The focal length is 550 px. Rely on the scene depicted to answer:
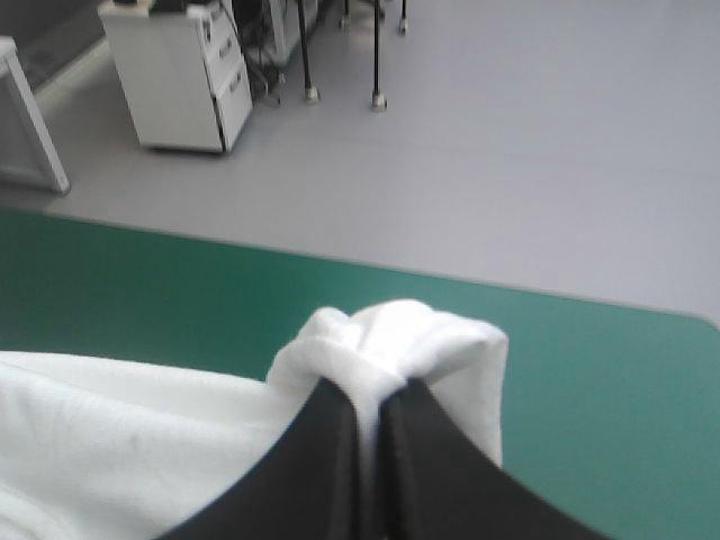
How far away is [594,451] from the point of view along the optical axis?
2.011 ft

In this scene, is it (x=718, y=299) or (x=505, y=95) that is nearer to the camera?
(x=718, y=299)

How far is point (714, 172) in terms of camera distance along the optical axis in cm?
199.2

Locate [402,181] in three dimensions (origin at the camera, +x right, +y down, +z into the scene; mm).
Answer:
(157, -225, 2002)

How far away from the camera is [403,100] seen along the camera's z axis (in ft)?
7.956

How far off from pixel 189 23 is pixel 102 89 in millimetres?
966

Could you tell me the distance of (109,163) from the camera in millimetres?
2135

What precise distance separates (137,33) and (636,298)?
1759 millimetres

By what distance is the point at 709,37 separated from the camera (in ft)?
9.268

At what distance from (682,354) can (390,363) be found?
732 mm

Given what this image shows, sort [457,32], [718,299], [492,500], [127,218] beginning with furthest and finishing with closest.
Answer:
1. [457,32]
2. [127,218]
3. [718,299]
4. [492,500]

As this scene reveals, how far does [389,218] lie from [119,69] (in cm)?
108.6

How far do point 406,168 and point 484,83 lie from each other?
0.737 m

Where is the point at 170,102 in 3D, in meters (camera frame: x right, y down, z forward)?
(-0.683, -0.512, 2.027)

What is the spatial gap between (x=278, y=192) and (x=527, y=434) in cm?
148.3

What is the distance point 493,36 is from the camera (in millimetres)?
2858

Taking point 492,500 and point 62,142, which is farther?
point 62,142

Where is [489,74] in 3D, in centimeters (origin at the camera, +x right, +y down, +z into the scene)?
(60.3, -77.9, 256.7)

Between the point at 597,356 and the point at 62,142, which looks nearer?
the point at 597,356

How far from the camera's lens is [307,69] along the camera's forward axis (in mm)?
2542

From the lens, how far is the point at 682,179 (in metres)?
1.967

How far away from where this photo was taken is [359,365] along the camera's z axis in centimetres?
10.8

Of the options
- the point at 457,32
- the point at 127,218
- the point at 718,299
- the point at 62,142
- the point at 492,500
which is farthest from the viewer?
the point at 457,32
